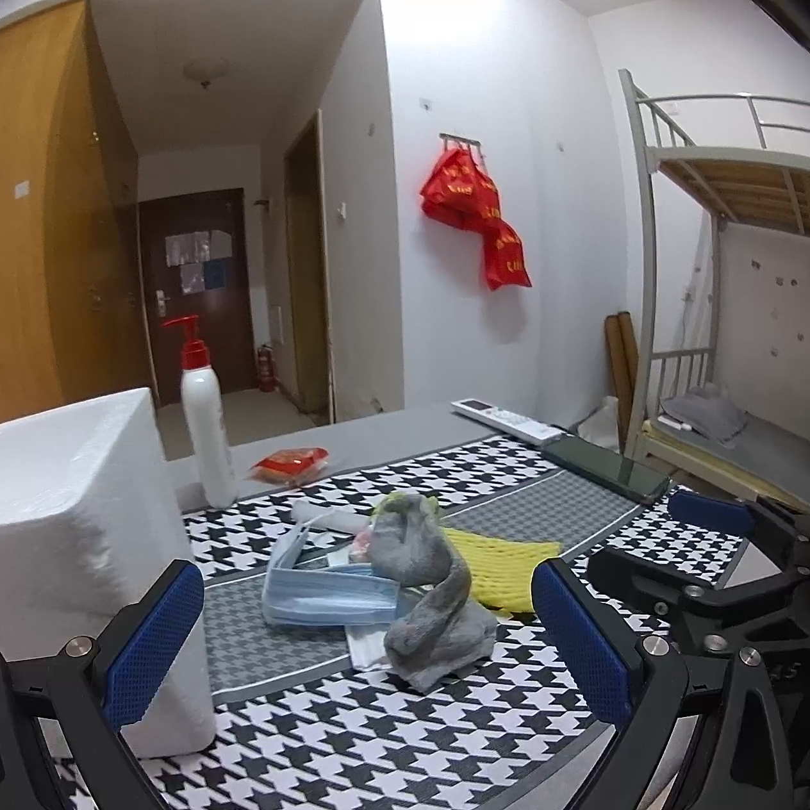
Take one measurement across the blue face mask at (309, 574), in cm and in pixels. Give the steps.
Physical span ≈ 7.1 cm
Edges: (266, 573), (378, 576)
Apparent span = √((378 - 266)² + (576 - 573)²) = 112 px
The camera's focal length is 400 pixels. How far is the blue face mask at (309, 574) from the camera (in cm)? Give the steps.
Depth = focal length · physical span / apparent span = 400 · 7.1 / 112 = 25.4 cm
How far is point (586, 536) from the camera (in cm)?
31.6
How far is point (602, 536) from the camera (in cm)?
31.3
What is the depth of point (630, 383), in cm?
196.3
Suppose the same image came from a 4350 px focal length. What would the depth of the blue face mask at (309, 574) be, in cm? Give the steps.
Depth = focal length · physical span / apparent span = 4350 · 7.1 / 112 = 275.8 cm
